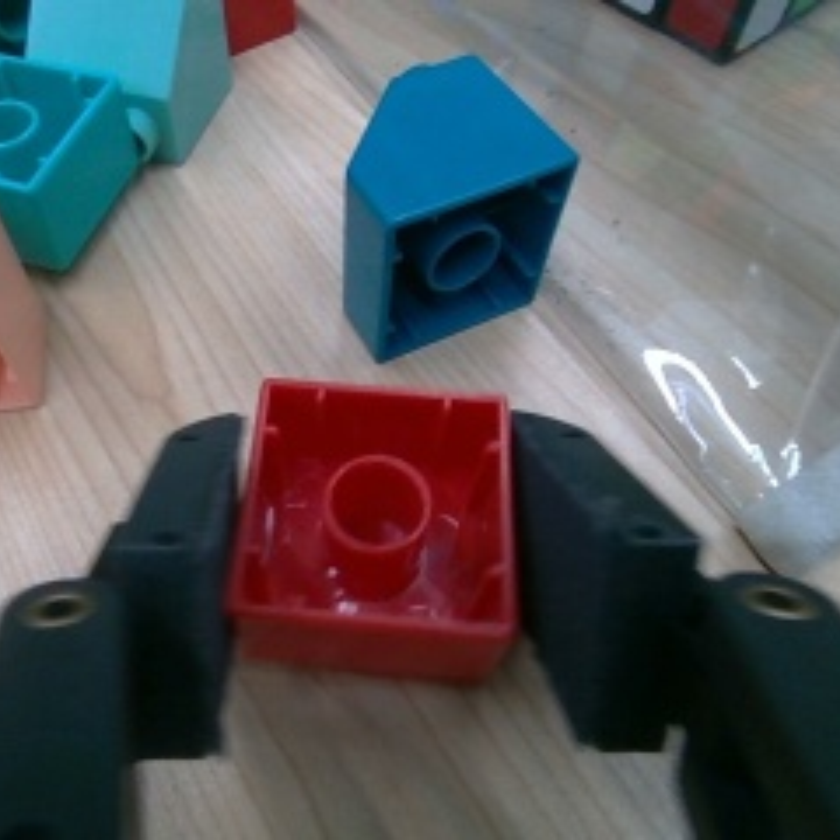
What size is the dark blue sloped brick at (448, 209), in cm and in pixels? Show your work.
Real span ≈ 4.5 cm
Opposite edges: (404, 350), (492, 73)
Apparent span = √((492 - 404)² + (350 - 73)²) = 291 px
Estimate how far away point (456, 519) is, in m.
0.095
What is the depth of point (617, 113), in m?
0.162
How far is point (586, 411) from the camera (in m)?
0.123
